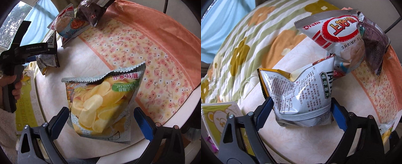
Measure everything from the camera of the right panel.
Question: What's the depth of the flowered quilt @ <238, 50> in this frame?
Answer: 16.5 in

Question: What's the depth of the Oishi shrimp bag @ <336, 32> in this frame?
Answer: 3.0 in

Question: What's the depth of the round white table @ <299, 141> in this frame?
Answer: 5.0 in

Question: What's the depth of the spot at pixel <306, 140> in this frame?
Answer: 4.9 in

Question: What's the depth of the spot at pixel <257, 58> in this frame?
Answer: 14.2 in

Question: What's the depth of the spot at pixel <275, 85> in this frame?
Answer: 4.0 in

